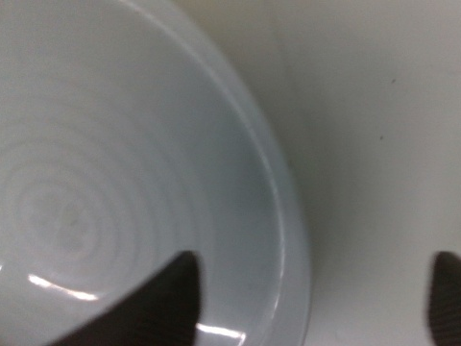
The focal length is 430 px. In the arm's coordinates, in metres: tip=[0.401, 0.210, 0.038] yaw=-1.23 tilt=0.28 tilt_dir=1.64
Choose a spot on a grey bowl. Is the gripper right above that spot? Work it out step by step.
Grey bowl: pixel (96, 173)
Where the gripper would land: (329, 249)
Gap right in the image ≈ -0.079 m
Gap up in the image ≈ 0.022 m
Image right, in the arm's axes = (cos(yaw), sin(yaw)) = (cos(-1.23), sin(-1.23)) = (0.334, -0.942)
Image up, in the arm's axes = (-sin(yaw), cos(yaw)) = (0.942, 0.334)
Move = gap right × image right + gap up × image up = -0.079 × (0.334, -0.942) + 0.022 × (0.942, 0.334) = (-0.006, 0.082) m
Goal = tip + move = (0.401, 0.210) + (-0.006, 0.082) = (0.395, 0.292) m
Length of the move = √((-0.006)² + 0.082²) = 0.082 m
Lined up (within 0.02 m)? 0.082 ≥ 0.02, so no
